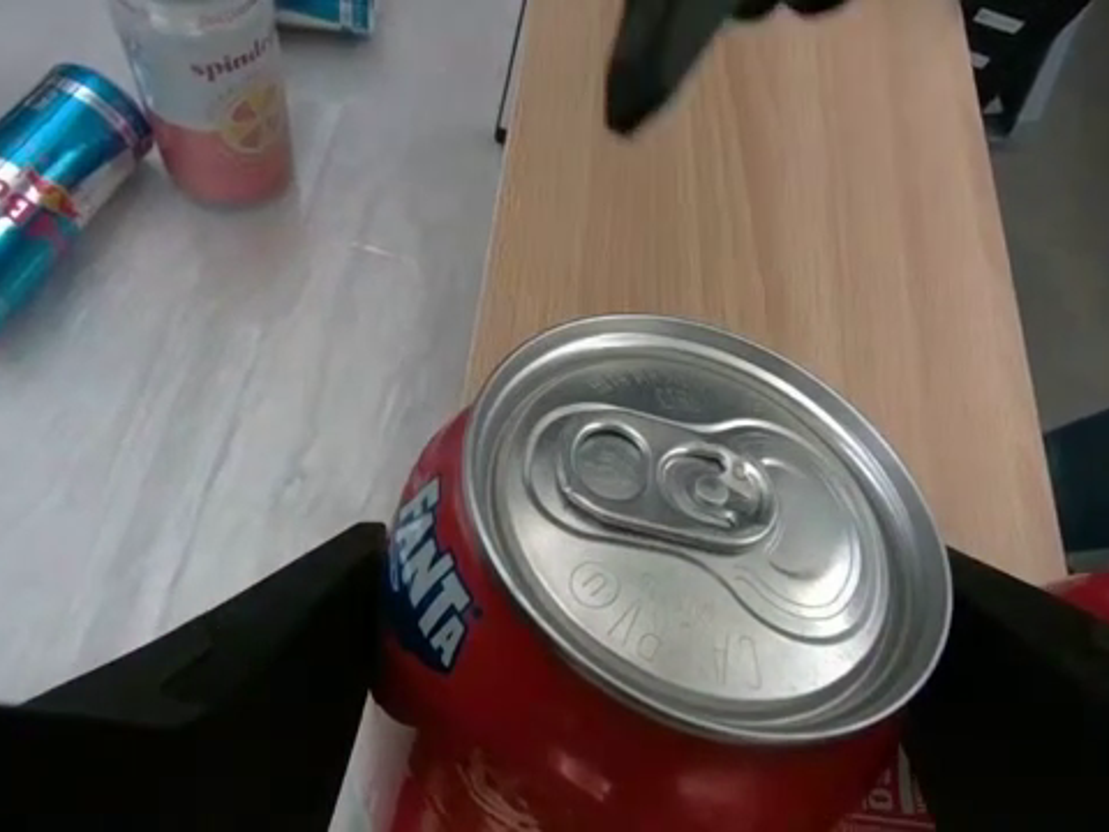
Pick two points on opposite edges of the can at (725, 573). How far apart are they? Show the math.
True size: about 6.3 cm
Edge pixels: (389, 573), (948, 573)
Apparent size = 948 - 389 = 559 px
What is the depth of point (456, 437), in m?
0.084
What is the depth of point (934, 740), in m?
0.081
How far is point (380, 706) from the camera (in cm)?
9.1
